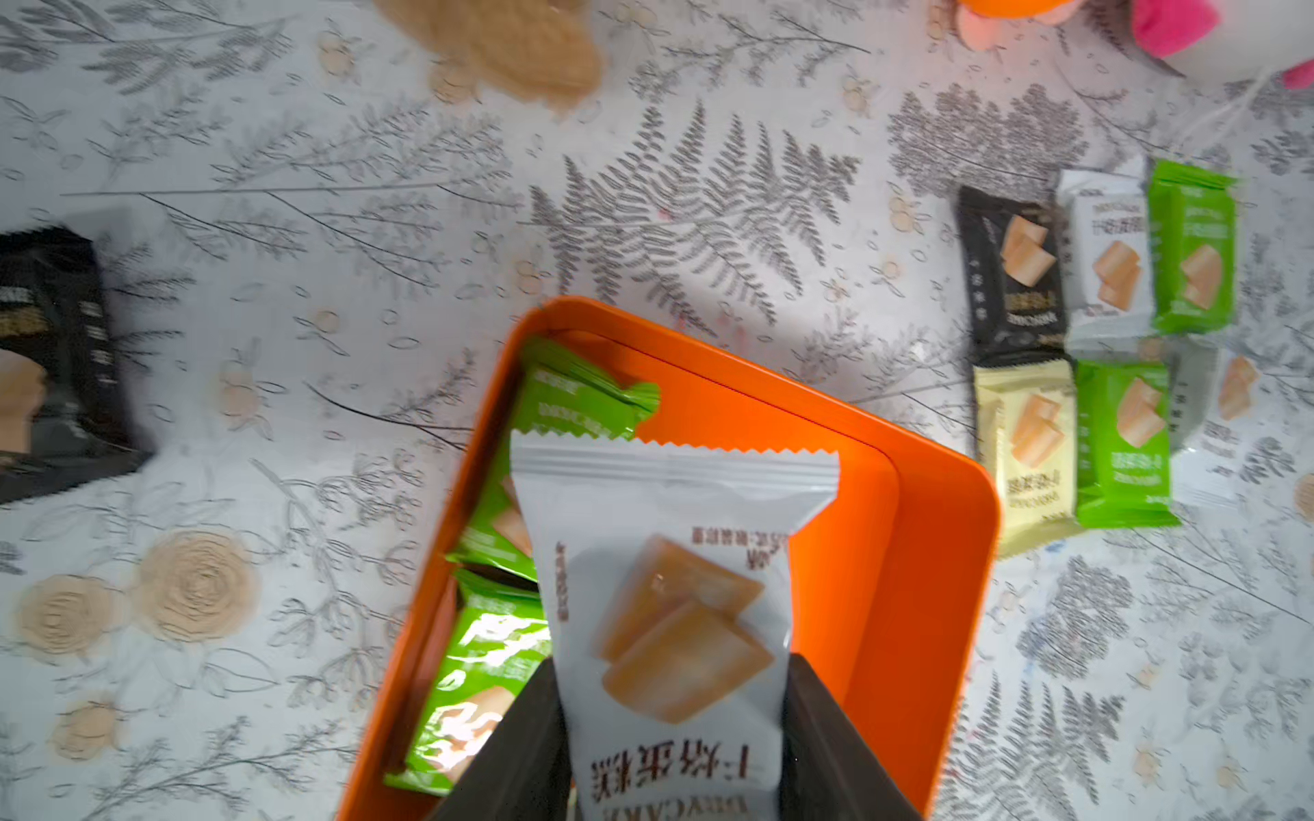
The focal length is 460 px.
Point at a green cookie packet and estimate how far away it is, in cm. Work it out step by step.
Pixel: (1124, 491)
Edges: (1127, 364), (1127, 527)
Size in the image = 527 - 364 = 163 px
Real size ≈ 7.8 cm
Depth = focal length · real size / size in the image = 460 · 7.8 / 163 = 22.0 cm
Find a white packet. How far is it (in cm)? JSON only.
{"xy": [664, 528], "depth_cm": 7.7}
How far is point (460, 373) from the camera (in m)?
0.191
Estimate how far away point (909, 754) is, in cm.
17.4
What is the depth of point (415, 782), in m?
0.153
